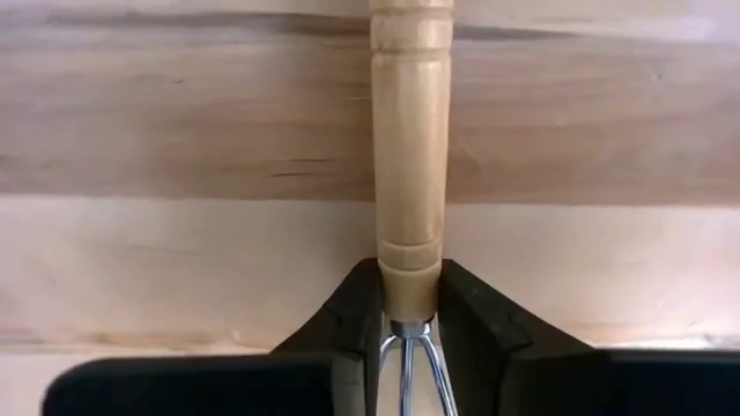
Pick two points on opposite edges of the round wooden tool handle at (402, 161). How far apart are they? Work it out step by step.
Actual size ≈ 1.5 cm
Endpoints: (375, 161), (445, 161)
Size in the image = 445 − 375 = 70 px
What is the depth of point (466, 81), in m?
0.086
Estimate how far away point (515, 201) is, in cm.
9.9
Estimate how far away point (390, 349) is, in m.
0.107
